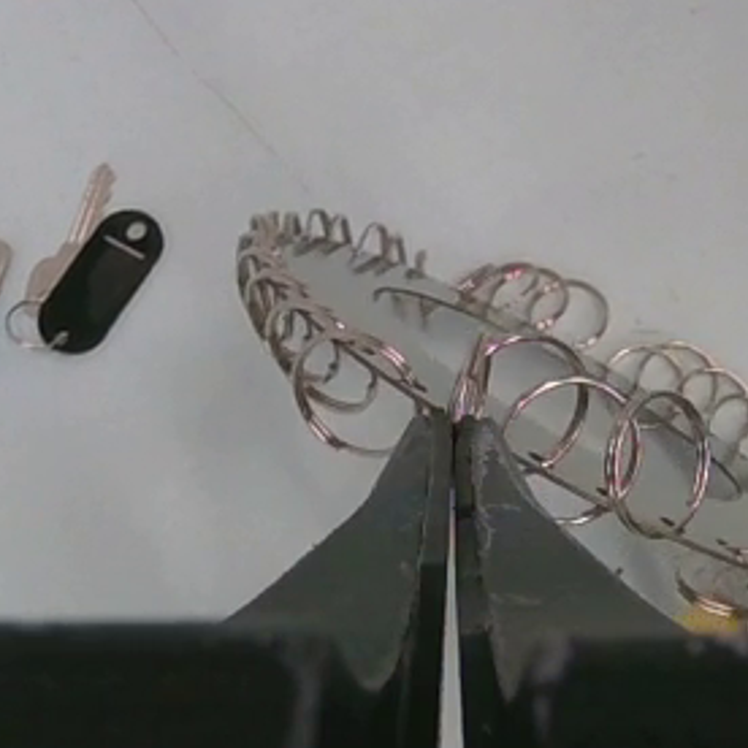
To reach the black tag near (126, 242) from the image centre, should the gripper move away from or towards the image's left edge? towards
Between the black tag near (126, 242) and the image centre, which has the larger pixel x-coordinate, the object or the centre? the centre
